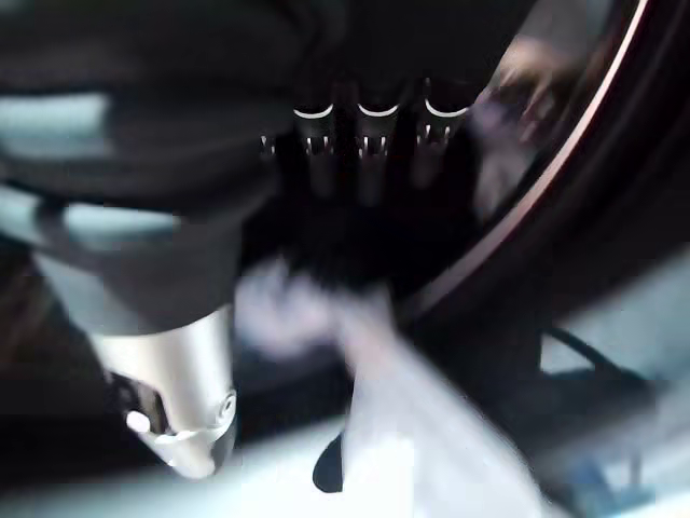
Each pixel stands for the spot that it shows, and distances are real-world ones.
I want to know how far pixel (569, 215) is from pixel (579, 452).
About 101 mm.
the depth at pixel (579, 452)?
Pixel (579, 452) sits about 144 mm away.
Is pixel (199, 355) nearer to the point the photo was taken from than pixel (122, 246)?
No
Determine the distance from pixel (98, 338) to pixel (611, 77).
It's about 189 mm.
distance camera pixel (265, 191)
I'd say 68 mm.
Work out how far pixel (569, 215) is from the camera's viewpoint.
That's 150 mm.
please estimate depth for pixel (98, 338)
Close to 68 mm.
